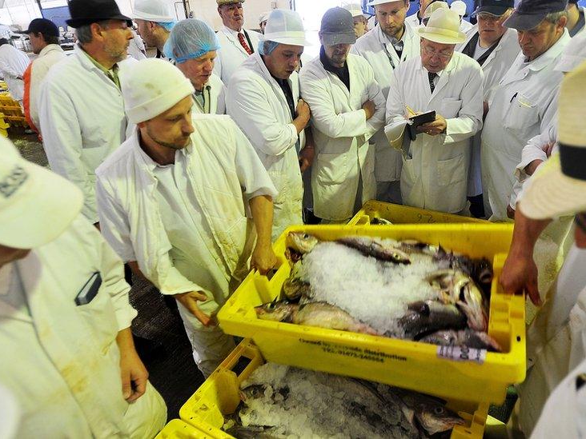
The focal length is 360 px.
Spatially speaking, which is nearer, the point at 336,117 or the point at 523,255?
the point at 523,255

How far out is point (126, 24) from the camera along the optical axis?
3102mm

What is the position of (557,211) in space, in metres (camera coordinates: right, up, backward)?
(0.59, 0.02, -0.78)

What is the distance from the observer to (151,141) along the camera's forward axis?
1.90 meters

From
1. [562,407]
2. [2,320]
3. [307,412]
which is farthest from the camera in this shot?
[307,412]

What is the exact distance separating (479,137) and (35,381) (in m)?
3.52

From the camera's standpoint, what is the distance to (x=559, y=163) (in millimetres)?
853

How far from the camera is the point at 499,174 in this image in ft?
9.67

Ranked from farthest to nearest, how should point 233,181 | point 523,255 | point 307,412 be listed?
1. point 233,181
2. point 307,412
3. point 523,255

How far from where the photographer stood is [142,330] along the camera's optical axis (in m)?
3.41

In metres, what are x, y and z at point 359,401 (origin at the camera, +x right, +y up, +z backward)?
(0.32, -0.87, -1.72)

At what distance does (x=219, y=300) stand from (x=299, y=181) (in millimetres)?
1349

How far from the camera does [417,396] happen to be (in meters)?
1.62

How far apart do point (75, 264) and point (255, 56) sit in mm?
2407

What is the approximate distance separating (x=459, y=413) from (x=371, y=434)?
0.40m

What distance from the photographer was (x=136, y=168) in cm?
191

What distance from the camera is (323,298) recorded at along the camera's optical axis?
1.89 meters

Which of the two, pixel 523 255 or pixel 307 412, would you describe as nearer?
pixel 523 255

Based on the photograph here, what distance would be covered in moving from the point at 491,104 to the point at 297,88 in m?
1.69

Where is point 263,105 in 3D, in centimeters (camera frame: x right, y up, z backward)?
(-23, 91, -288)

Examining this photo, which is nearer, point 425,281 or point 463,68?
point 425,281

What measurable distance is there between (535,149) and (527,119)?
0.50 m

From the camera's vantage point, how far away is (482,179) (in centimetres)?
322
